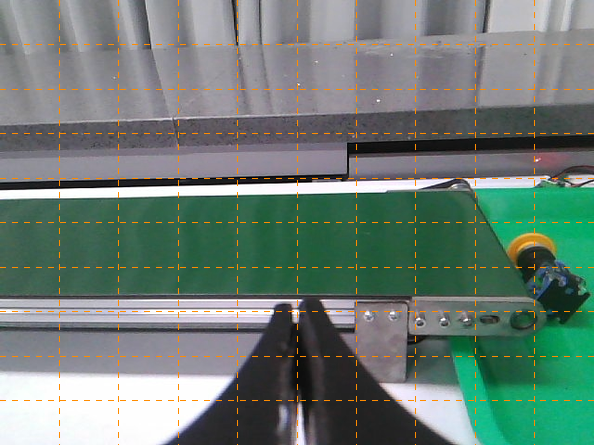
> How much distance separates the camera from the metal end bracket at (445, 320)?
I'd say 28.4 centimetres.
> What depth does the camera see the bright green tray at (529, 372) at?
Maybe 31.4 centimetres.
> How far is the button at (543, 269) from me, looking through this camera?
The depth is 35.7 centimetres.
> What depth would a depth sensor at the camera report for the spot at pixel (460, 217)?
I'd estimate 37.6 centimetres.
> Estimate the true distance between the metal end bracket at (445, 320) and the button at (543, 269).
I get 12.5 centimetres.
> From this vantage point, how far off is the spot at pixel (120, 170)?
Roughly 63.6 centimetres.
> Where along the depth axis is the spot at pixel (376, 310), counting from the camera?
29.2 centimetres from the camera.
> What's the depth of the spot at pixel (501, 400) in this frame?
About 29.7 centimetres.
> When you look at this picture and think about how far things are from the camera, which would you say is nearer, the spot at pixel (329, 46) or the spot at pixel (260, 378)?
Going with the spot at pixel (260, 378).
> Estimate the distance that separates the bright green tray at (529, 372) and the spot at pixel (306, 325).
Close to 28.1 centimetres.
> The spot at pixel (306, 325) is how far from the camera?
Approximately 9.8 centimetres.
